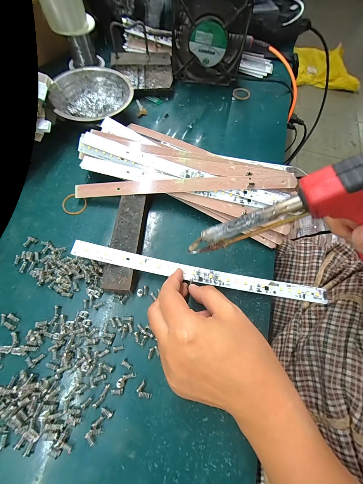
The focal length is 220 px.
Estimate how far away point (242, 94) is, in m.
0.411
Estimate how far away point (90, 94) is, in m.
0.342
